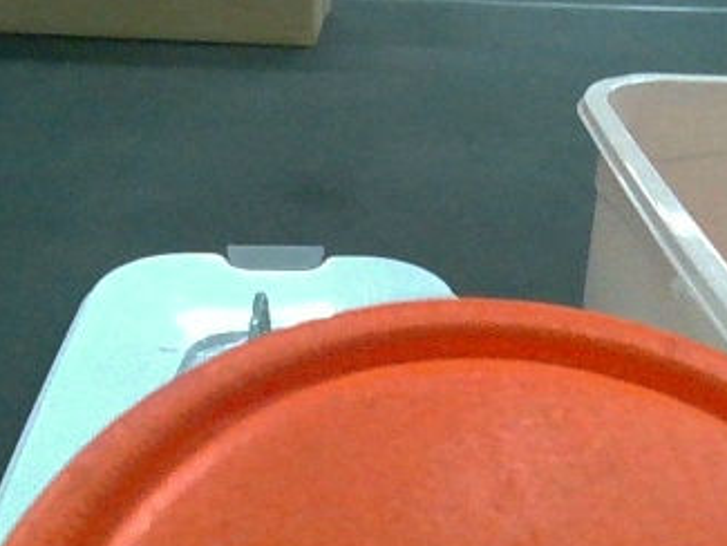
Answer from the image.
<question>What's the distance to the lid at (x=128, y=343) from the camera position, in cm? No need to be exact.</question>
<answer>51 centimeters.</answer>
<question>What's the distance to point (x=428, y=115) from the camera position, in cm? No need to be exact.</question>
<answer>96 centimeters.</answer>
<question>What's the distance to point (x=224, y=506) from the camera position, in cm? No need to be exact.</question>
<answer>9 centimeters.</answer>
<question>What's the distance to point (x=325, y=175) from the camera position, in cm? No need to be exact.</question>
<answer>79 centimeters.</answer>
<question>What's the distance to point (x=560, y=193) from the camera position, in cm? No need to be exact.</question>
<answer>78 centimeters.</answer>
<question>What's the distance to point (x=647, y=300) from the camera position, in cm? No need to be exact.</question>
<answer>40 centimeters.</answer>
